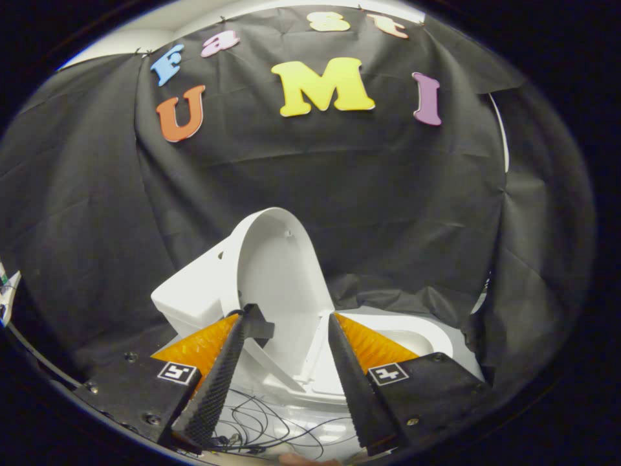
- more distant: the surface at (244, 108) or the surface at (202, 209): the surface at (202, 209)
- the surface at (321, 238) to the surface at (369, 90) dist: 837 mm
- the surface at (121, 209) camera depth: 682 mm
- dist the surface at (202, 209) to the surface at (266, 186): 358 mm
